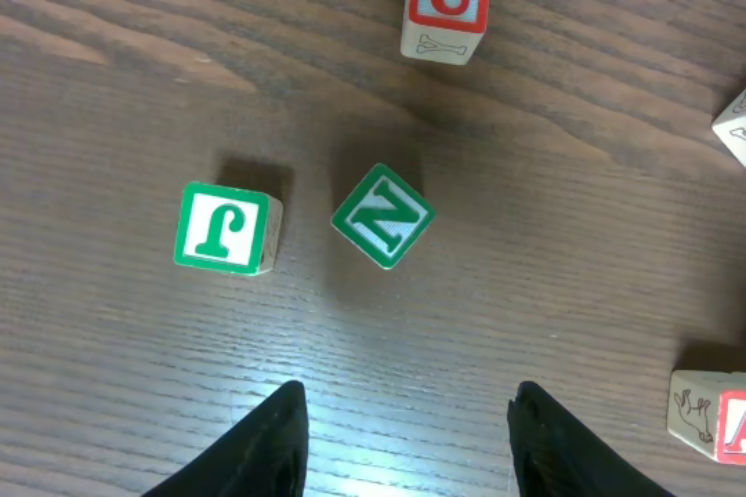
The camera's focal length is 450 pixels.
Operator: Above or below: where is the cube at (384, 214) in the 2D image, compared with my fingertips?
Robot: In the 2D image, the cube at (384, 214) is above the fingertips.
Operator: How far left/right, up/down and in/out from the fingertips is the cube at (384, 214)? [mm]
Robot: Roughly 7 mm to the left, 11 mm up and 83 mm forward.
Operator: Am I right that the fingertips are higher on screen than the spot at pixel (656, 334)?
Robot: No.
